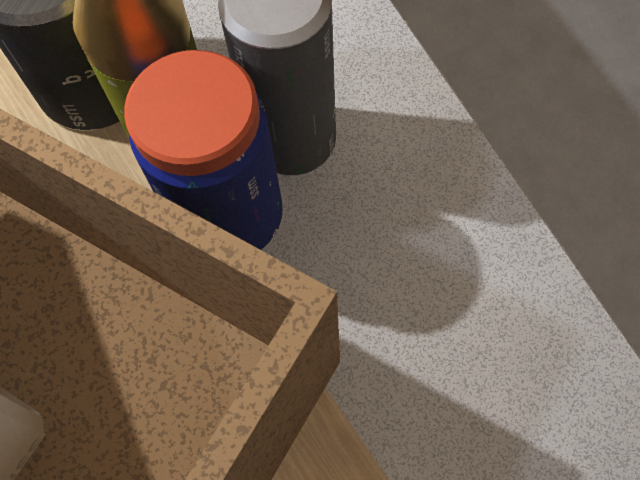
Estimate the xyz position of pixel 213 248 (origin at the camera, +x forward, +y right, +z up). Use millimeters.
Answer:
(326, -44, -4)

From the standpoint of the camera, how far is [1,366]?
43.0 centimetres

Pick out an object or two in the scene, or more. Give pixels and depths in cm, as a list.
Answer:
- jar (206, 142): 34.3 cm

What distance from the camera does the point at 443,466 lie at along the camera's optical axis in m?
0.41

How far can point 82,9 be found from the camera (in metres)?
0.36

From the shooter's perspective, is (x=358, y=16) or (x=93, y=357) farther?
(x=358, y=16)

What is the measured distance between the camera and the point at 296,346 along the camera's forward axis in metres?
0.31

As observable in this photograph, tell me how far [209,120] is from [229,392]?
154 mm

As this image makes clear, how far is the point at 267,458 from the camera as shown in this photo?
0.36m

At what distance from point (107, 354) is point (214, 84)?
0.17m

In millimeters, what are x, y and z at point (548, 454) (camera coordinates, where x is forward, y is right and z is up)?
(406, 119, -111)

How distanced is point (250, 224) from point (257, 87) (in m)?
0.07

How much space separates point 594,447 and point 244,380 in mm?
187

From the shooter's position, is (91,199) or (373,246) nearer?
(91,199)

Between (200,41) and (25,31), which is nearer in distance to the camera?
(25,31)

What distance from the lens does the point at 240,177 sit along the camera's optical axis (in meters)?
0.36

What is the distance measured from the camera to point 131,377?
1.395 ft

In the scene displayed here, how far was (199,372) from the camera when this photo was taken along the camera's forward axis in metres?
0.42
